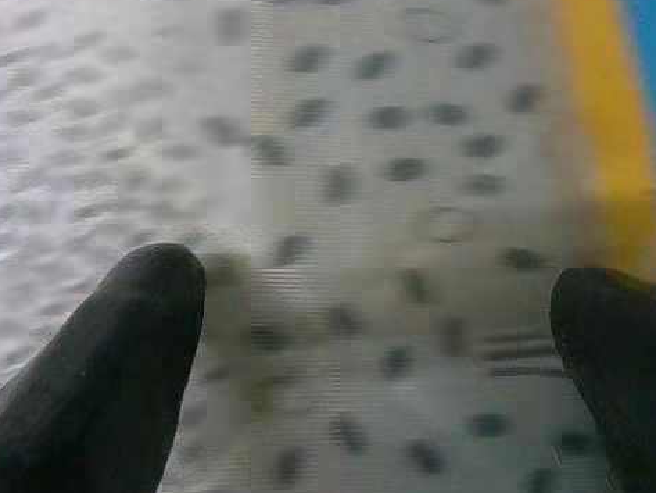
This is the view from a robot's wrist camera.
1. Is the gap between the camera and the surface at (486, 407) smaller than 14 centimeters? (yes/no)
yes
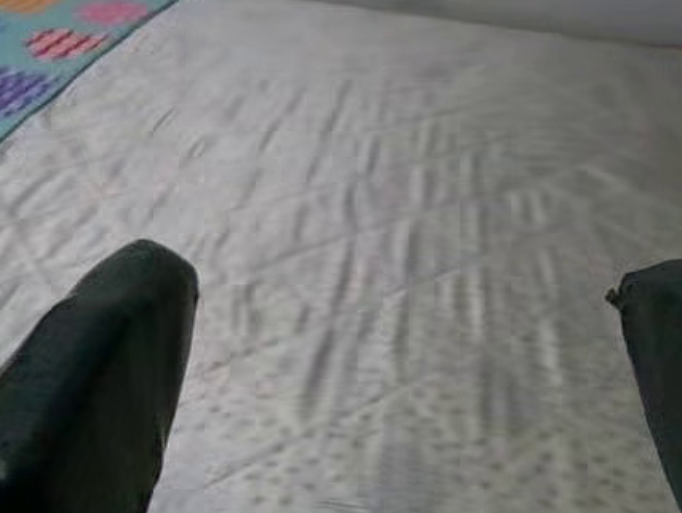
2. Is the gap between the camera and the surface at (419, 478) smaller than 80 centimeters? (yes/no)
yes
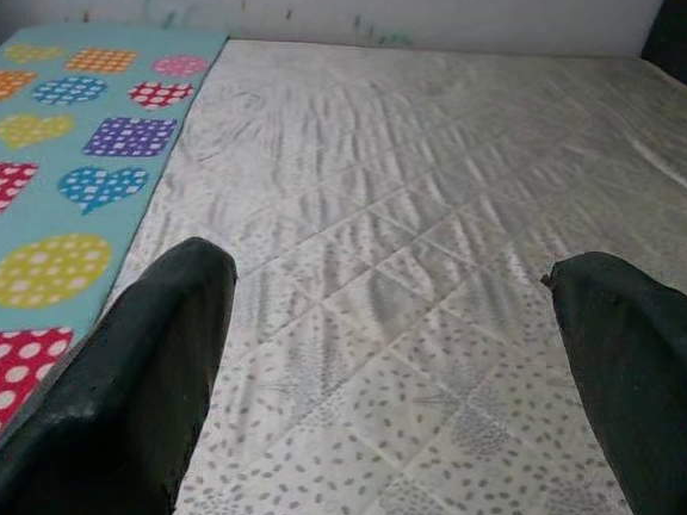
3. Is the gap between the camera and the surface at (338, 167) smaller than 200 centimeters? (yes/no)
yes
